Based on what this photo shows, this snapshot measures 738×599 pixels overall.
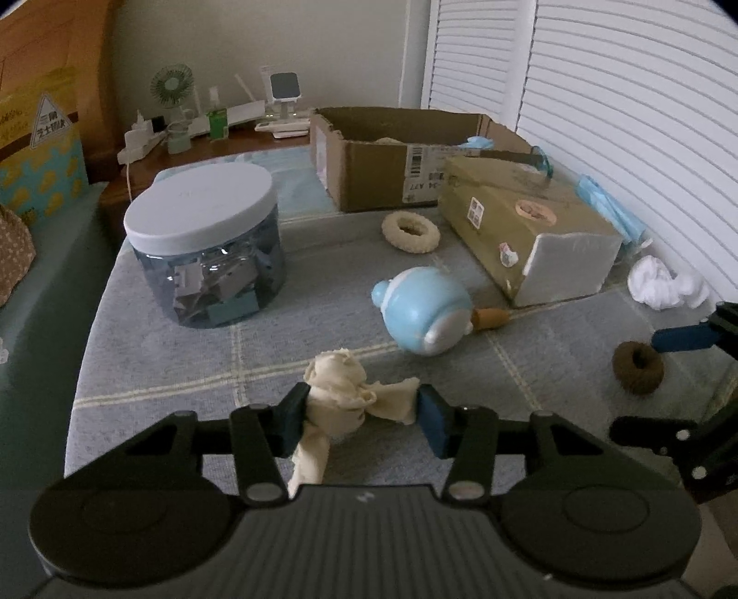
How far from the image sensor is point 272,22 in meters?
0.637

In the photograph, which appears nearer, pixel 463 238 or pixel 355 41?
pixel 463 238

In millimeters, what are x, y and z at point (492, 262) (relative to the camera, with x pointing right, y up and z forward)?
(89, 32, 225)

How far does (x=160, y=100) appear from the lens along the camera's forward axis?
526mm

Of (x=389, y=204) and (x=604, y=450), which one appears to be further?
(x=389, y=204)

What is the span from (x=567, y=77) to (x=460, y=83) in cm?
38.2

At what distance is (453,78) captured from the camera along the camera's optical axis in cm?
70.3

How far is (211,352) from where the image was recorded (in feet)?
0.594

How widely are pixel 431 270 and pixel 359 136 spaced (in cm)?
26.7

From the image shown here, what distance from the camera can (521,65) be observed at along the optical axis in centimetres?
43.6

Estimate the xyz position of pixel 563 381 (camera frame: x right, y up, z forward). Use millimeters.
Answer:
(115, -42, 173)

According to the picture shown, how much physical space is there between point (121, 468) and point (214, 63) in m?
0.971

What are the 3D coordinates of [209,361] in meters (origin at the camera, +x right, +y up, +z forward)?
(-0.087, -0.029, 0.176)

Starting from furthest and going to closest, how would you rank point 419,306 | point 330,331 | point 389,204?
1. point 389,204
2. point 330,331
3. point 419,306

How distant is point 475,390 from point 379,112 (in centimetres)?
32.9

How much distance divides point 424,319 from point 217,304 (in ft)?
0.385

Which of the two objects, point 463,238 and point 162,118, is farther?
point 162,118

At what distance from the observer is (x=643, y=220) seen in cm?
32.0

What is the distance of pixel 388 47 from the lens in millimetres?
766

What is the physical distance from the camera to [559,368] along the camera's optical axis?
0.589 feet

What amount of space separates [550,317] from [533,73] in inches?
19.06

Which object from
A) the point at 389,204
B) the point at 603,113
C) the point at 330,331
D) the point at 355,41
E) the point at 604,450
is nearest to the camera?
the point at 604,450

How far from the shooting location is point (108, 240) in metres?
0.535
